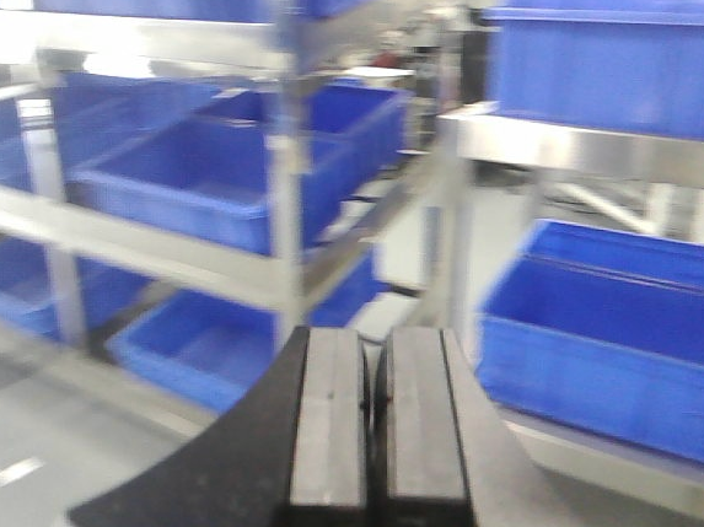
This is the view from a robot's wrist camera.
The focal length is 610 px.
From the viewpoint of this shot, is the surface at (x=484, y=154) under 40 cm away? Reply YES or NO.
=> NO
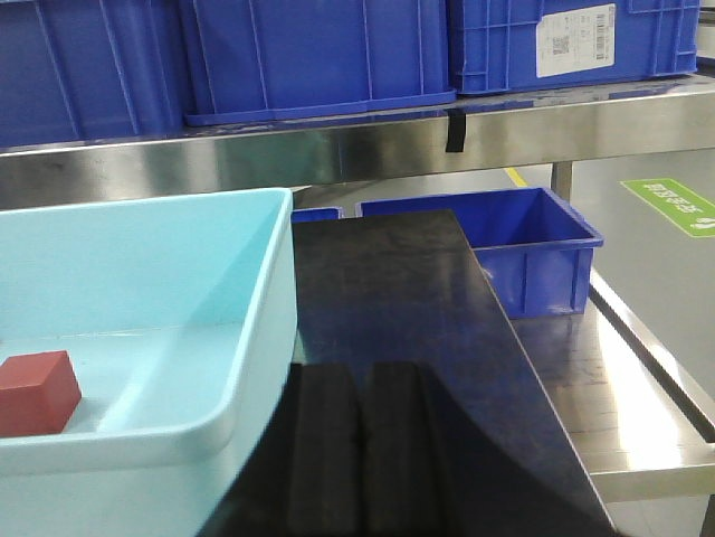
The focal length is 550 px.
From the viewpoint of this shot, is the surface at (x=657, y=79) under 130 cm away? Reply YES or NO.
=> YES
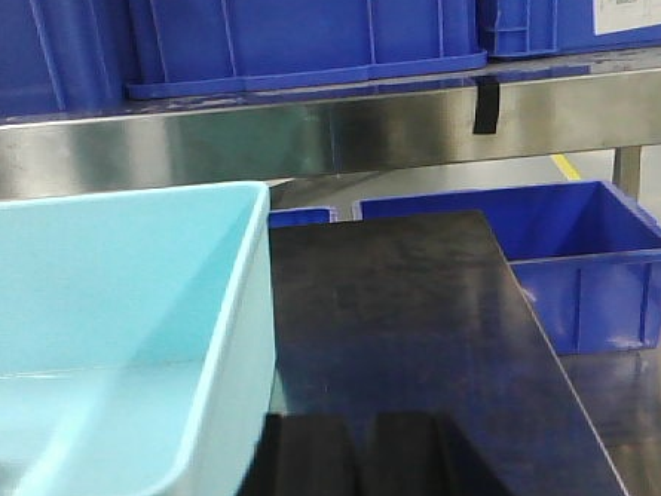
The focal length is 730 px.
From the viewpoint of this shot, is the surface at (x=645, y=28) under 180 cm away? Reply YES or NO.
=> YES
